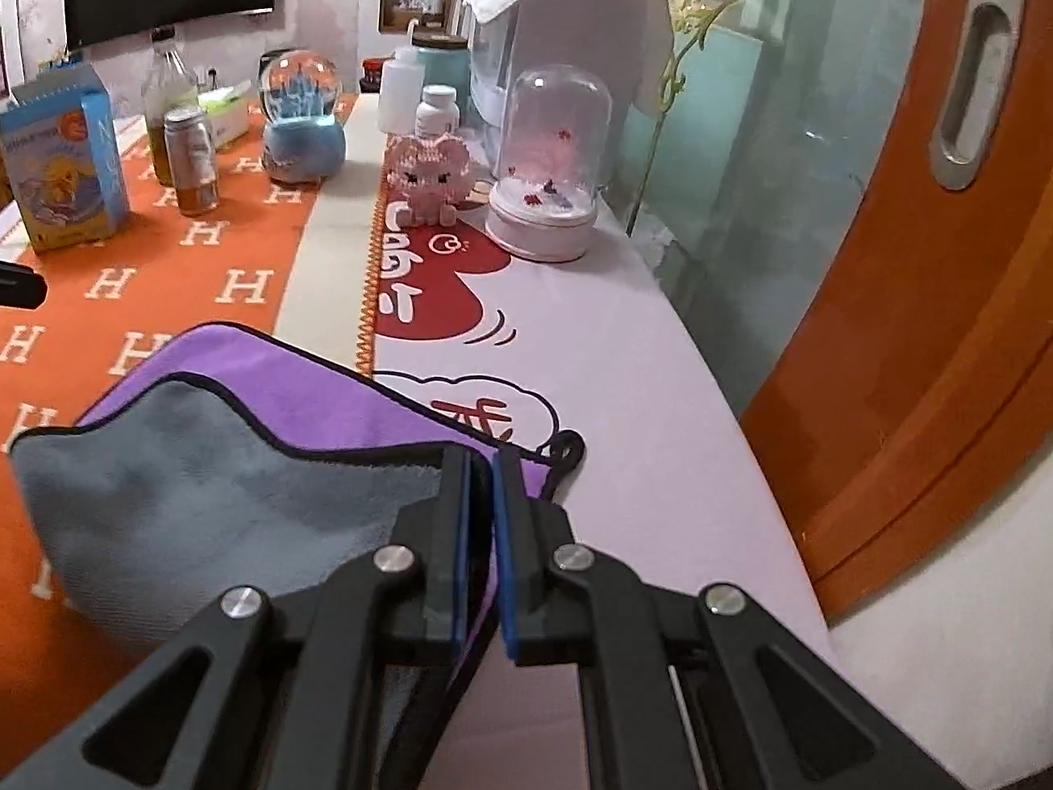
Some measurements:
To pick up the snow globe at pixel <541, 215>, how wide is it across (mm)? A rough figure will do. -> Around 94 mm
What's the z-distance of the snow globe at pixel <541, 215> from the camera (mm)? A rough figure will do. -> Around 427 mm
